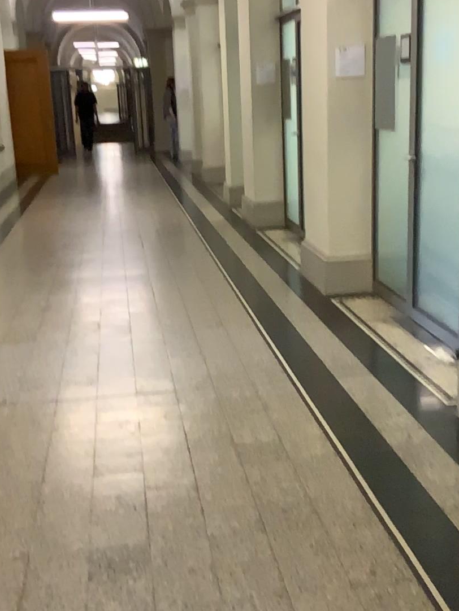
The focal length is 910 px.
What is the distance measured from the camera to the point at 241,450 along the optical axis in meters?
3.83

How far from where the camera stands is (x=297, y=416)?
13.8 ft

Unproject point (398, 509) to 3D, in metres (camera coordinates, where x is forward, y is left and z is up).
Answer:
(3.24, -0.61, -0.74)

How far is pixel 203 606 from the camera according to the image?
8.73ft

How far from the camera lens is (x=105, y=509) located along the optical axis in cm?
333

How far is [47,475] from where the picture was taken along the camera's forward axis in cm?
366

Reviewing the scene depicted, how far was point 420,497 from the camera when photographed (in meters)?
3.34

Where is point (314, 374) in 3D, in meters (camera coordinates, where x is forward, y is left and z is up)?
(4.79, -0.45, -0.36)

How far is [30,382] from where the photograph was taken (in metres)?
4.75

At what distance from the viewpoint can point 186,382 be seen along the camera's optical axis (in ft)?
15.4

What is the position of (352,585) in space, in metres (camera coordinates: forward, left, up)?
(2.74, -0.37, -0.86)

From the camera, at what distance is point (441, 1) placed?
4.84 m
